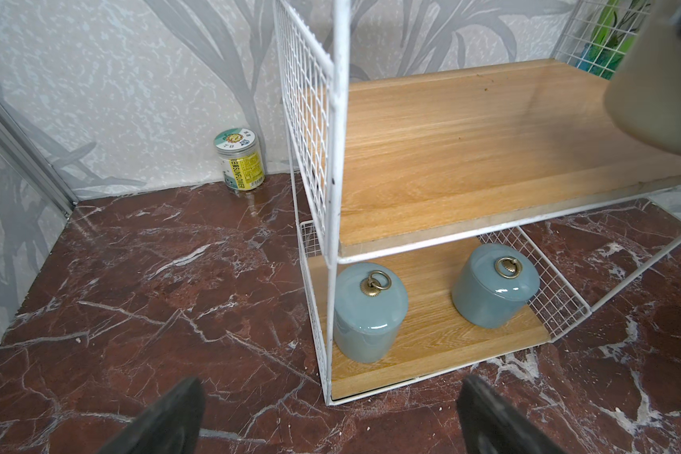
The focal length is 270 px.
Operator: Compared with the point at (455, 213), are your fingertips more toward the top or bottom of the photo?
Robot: bottom
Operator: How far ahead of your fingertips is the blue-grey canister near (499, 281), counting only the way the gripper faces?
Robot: 184 millimetres
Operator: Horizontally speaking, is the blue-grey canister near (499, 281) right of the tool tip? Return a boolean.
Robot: true
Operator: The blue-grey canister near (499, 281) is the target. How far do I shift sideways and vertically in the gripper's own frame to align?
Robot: right by 190 millimetres, then down by 87 millimetres
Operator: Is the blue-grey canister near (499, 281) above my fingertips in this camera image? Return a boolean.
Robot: true
